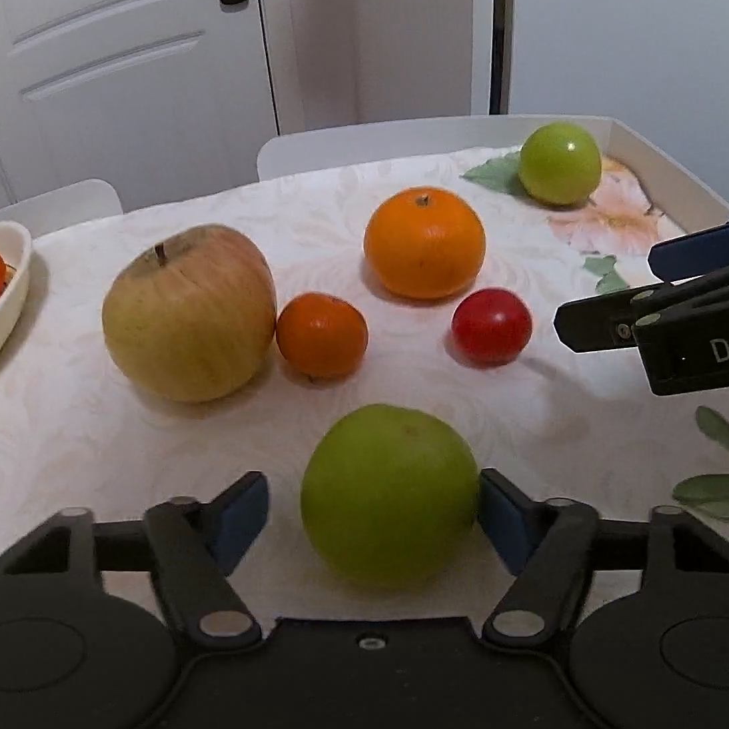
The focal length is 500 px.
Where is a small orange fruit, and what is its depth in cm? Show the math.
Position in the image: (425, 242)
Endpoints: (364, 243), (485, 243)
Span in pixels = 485 − 364 = 121 px
Physical span ≈ 5.6 cm
Distance from the camera = focal length × physical span ÷ span in pixels = 500 × 5.6 ÷ 121 = 23.1 cm
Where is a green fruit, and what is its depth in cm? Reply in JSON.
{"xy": [392, 479], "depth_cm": 11.6}
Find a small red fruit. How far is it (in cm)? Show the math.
Position in the image: (492, 326)
Endpoints: (465, 357), (516, 296)
Span in pixels = √((516 − 465)² + (357 − 296)²) = 80 px
Physical span ≈ 3.3 cm
Distance from the camera = focal length × physical span ÷ span in pixels = 500 × 3.3 ÷ 80 = 20.6 cm
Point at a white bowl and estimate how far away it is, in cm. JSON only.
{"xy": [3, 238], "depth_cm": 27.4}
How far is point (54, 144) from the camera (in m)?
0.960
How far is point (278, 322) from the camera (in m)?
0.192
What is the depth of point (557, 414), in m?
0.185
